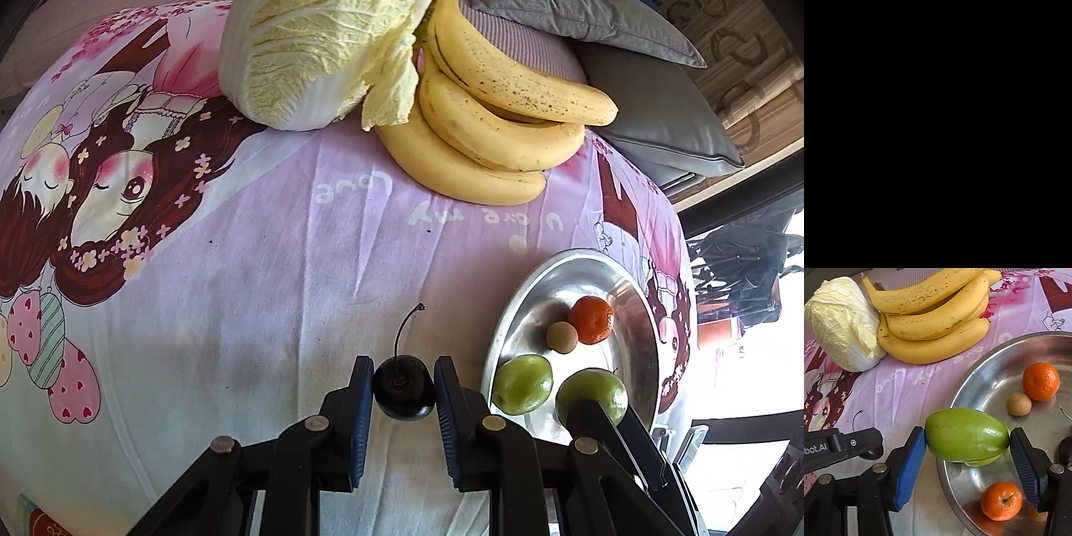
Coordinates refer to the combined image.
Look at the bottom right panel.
How wide must the gripper open to fit around the small tan round fruit at pixel (1018, 404), in centimetres? Reply in plain English.

The breadth of the small tan round fruit at pixel (1018, 404) is about 3 centimeters.

Guess how far the small tan round fruit at pixel (1018, 404) is from the lens. (Unit: centimetres) Reply in plain English.

The distance from the camera to the small tan round fruit at pixel (1018, 404) comes out to 19 centimeters.

What's the depth of the green fruit at pixel (967, 435) in this frame, in centimetres? Reply in plain English.

The green fruit at pixel (967, 435) appears at a camera distance of 11 centimeters.

